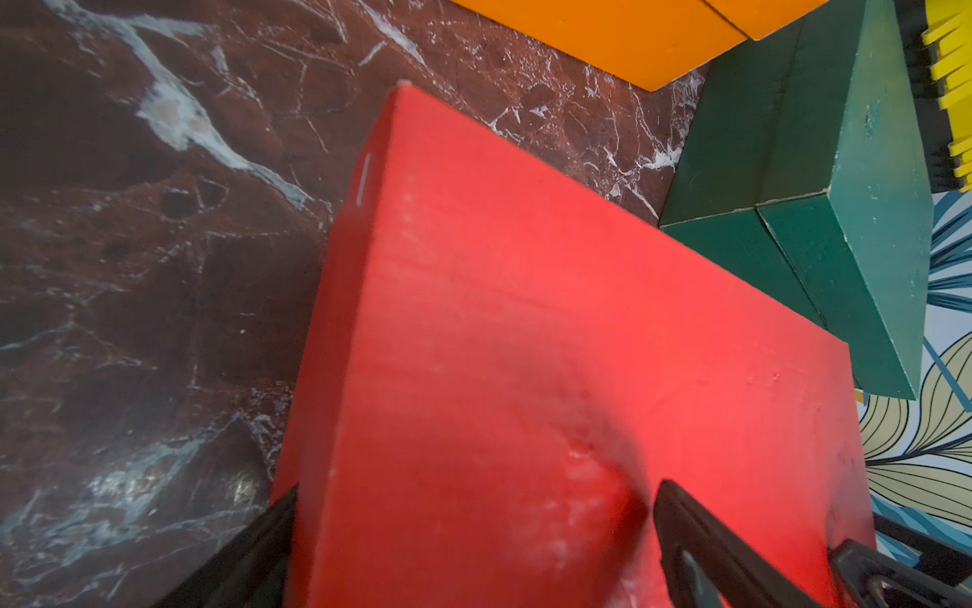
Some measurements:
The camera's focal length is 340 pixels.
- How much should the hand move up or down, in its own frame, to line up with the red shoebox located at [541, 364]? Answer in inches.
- The up/down move of the end effector in its own frame that lines it up with the red shoebox located at [541, 364] is 1.4 inches up.
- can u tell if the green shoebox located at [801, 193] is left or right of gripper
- right
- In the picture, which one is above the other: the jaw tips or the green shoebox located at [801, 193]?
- The green shoebox located at [801, 193] appears above the jaw tips in the picture.
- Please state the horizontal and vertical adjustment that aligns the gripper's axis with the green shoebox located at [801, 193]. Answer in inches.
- The sideways and vertical offset from the gripper's axis to the green shoebox located at [801, 193] is 8.4 inches to the right and 1.8 inches up.
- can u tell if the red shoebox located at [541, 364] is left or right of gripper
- right
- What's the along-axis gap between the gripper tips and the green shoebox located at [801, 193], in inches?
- The green shoebox located at [801, 193] is 6.8 inches ahead.
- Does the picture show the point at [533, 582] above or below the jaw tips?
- In the picture, the point at [533, 582] is below the jaw tips.
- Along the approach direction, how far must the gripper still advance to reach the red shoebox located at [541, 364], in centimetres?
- Approximately 0.9 centimetres.
